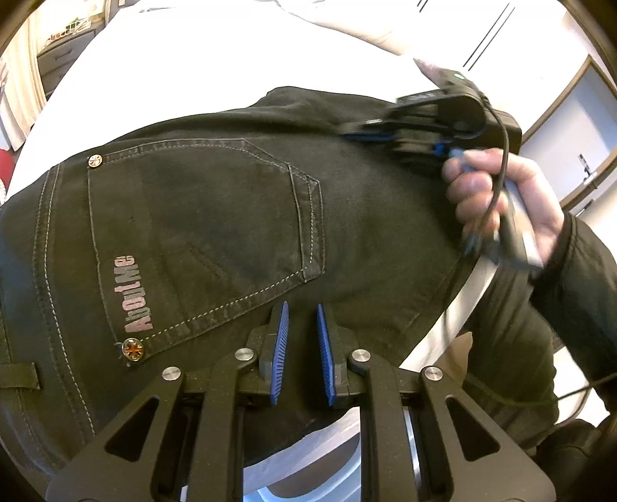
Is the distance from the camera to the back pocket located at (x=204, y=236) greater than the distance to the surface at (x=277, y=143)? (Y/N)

N.

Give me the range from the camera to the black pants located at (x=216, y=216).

About 117 millimeters.

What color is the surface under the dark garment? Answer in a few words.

White

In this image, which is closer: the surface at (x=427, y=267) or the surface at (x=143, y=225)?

The surface at (x=143, y=225).

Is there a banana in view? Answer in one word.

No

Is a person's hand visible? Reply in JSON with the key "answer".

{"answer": "yes"}

